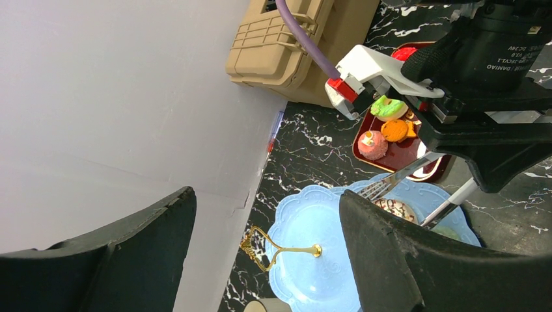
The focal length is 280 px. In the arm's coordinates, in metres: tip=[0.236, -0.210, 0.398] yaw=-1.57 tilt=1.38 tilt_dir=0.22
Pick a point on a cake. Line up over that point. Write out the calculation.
Cake: pixel (372, 143)
Where the gripper would land: (471, 245)
Offset right in the picture ≈ -0.105 m
Offset up in the picture ≈ 0.187 m
Picture right, in the arm's axes = (cos(yaw), sin(yaw)) = (cos(-1.57), sin(-1.57)) = (0.001, -1.000)
Picture up, in the arm's axes = (-sin(yaw), cos(yaw)) = (1.000, 0.001)
Move = offset right * picture right + offset up * picture up = -0.105 * (0.001, -1.000) + 0.187 * (1.000, 0.001) = (0.187, 0.105) m
Goal = tip + move = (0.236, -0.210) + (0.187, 0.105) = (0.423, -0.105) m
Length of the move = sqrt(0.187^2 + 0.105^2) = 0.214 m
Lined up to begin with (within 0.02 m)? 0.214 >= 0.02, so no
